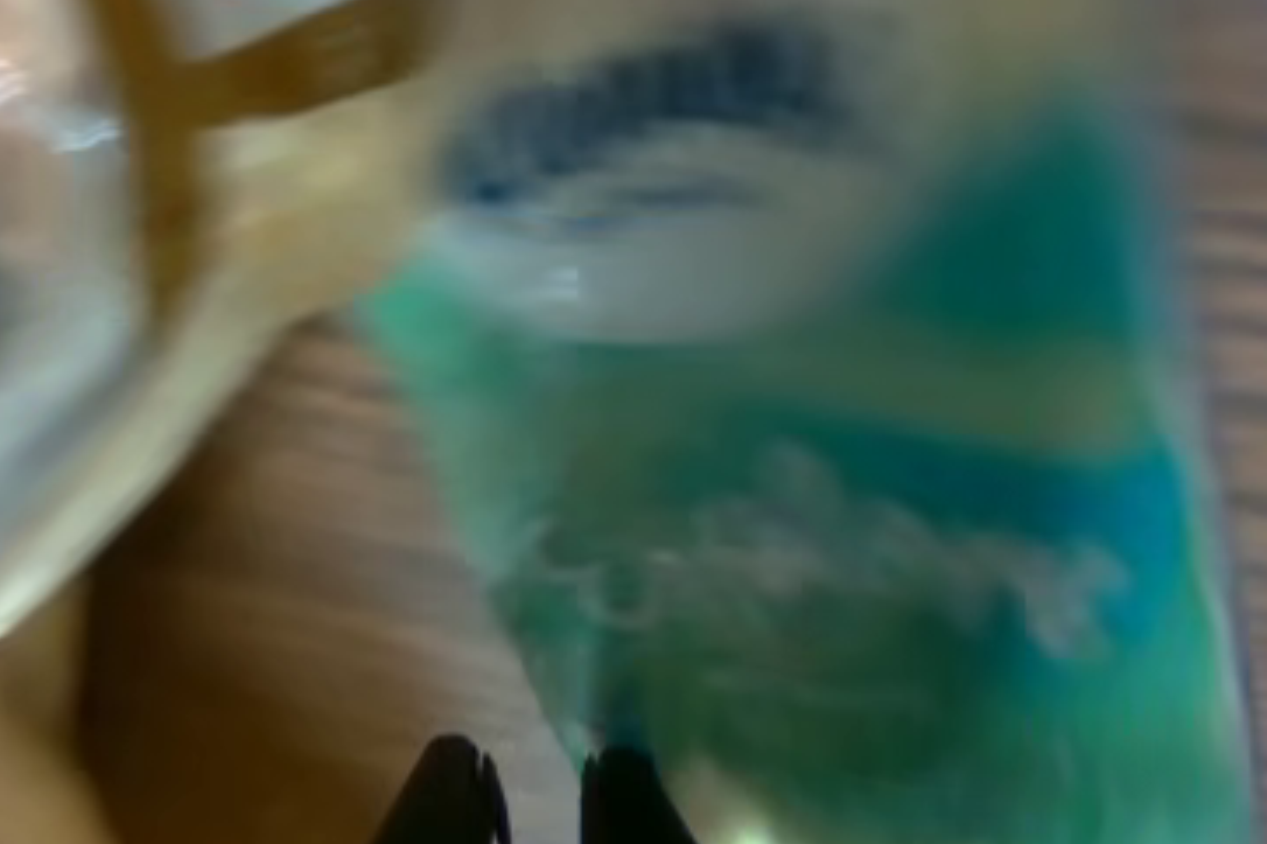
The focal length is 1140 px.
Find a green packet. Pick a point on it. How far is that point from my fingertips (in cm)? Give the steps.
Where the fingertips would meet: pixel (565, 804), depth ~ 9.5 cm
Green packet: pixel (775, 323), depth ~ 10.1 cm
Forward = object depth - fingertip depth = 10.1 - 9.5 = 0.6 cm
Right of the fingertips ~ 1.9 cm
Down from the fingertips ~ -4.1 cm
Distance = sqrt(forward**2 + right**2 + down**2) = sqrt(0.6**2 + 1.9**2 + (-4.1)**2) = 4.6 cm
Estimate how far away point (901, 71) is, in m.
0.090
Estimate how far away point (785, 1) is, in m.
0.090
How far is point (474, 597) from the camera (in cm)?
12.2
